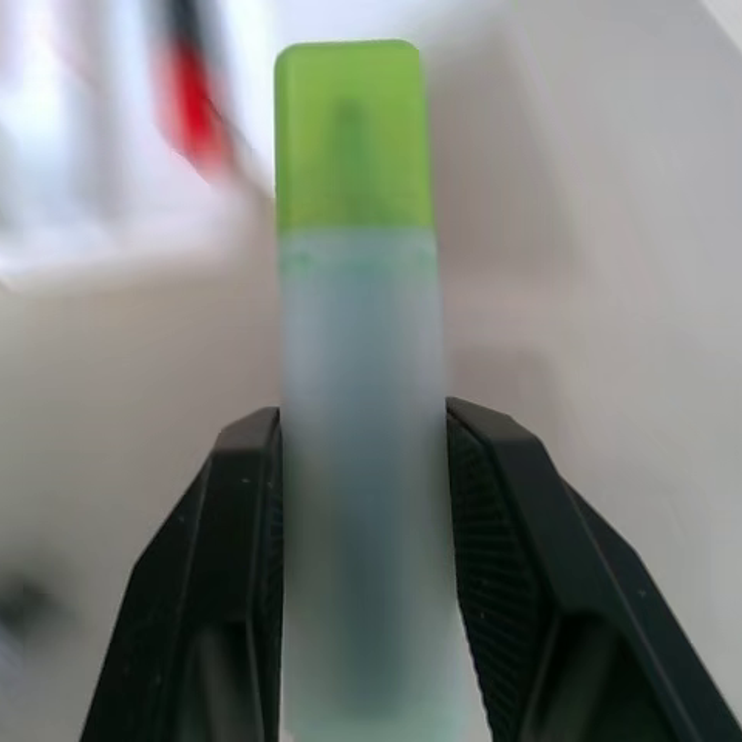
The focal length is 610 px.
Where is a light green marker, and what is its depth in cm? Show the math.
Position in the image: (373, 629)
Opposite edges: (282, 393), (443, 391)
Apparent size = sqrt((443 - 282)^2 + (393 - 391)^2) = 161 px
True size ≈ 2.3 cm
Distance from the camera = focal length * true size / apparent size = 610 * 2.3 / 161 = 8.7 cm
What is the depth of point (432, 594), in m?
0.082
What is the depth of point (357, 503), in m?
0.083
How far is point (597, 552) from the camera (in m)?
0.061
